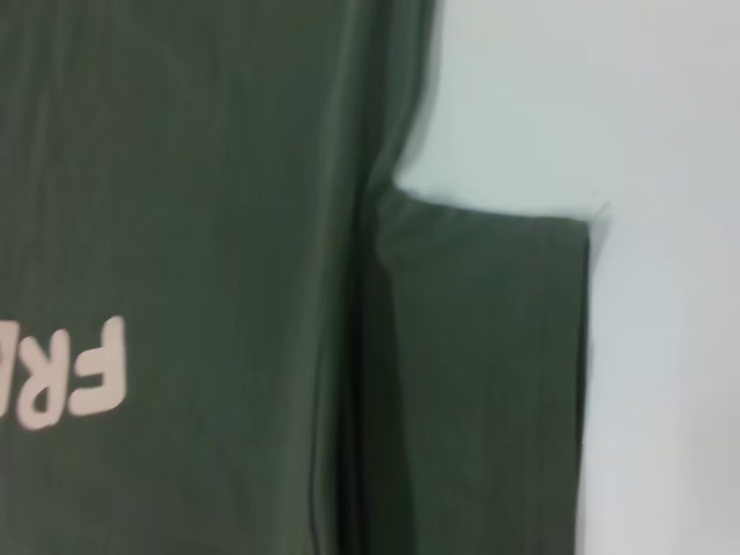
The estimated depth of the sleeve seen at (x=485, y=382) from the camera is 0.28 metres.
Between pixel (x=38, y=407) and pixel (x=592, y=507), the one that comes first in depth is pixel (x=592, y=507).
Comparing how far pixel (x=589, y=308) and pixel (x=89, y=93) are from the camera, the farther is pixel (x=89, y=93).
From the lens, pixel (x=194, y=419) is about 0.33 metres away.
Along the camera's viewing axis, pixel (x=619, y=495) is 0.26 metres out.
In this image, the depth of pixel (x=501, y=127) is roughly 0.31 metres.
Taking depth into account, pixel (x=89, y=93) and the sleeve seen at (x=485, y=382) are 0.29 metres apart.
